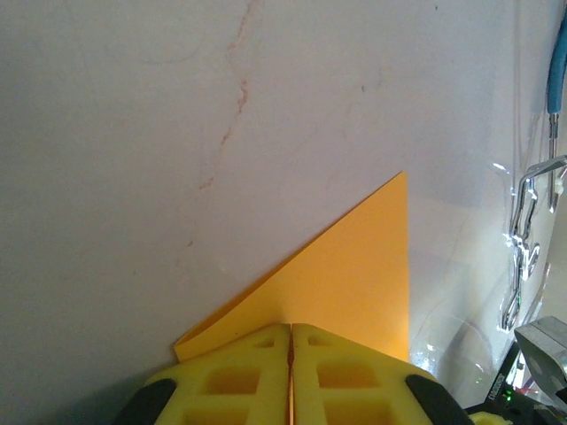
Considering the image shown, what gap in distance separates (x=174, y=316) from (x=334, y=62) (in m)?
0.070

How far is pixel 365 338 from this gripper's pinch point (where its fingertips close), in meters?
0.049

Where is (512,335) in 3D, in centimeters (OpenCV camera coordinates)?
(28.3, 15.3, 42.7)

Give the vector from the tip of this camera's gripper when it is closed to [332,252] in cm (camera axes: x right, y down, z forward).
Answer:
(1.3, -2.3, 1.0)

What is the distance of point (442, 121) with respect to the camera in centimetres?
14.2

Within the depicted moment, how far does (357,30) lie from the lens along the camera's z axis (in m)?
0.091

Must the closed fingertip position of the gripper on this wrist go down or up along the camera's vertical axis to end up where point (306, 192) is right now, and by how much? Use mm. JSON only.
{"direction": "up", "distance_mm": 40}

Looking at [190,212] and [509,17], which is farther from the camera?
[509,17]

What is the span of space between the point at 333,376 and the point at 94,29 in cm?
7.4

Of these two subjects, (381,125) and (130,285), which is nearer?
(130,285)

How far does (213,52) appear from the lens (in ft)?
0.206

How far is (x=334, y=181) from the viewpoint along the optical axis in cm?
9.7

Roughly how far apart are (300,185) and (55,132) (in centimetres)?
5.3

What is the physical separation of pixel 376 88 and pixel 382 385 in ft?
0.262

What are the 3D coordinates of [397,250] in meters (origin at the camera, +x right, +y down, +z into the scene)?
(0.044, 0.015, 0.135)

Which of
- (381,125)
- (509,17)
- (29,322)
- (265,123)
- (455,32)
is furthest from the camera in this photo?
(509,17)

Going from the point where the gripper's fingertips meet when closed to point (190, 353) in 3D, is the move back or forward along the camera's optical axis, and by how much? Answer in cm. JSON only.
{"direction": "back", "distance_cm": 2.1}

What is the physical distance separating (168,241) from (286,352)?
0.034 metres

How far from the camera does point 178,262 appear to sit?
6.6 centimetres

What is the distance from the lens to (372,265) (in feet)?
0.403

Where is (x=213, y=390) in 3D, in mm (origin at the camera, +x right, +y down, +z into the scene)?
(-13, 34, 66)

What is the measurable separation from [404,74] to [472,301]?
193mm

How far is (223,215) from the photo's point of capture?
72mm

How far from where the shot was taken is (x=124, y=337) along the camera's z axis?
0.202 feet

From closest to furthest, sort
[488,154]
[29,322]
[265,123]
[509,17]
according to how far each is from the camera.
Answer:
[29,322] < [265,123] < [509,17] < [488,154]

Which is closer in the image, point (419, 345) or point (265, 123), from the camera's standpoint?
point (265, 123)

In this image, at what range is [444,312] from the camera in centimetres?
19.8
